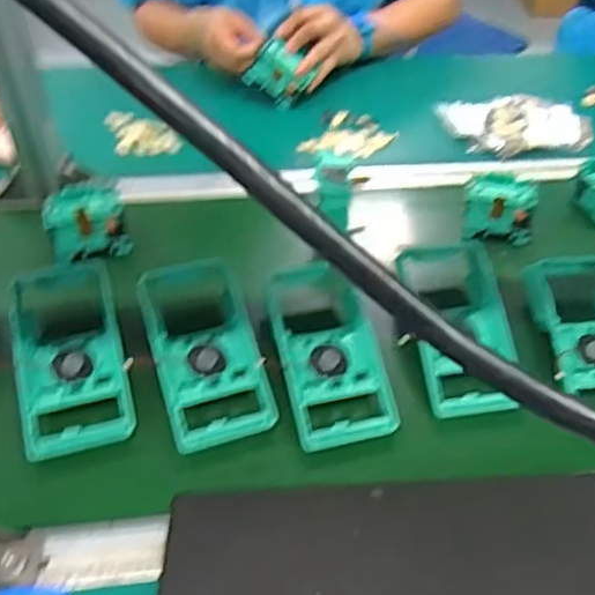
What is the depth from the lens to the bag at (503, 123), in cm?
90.3
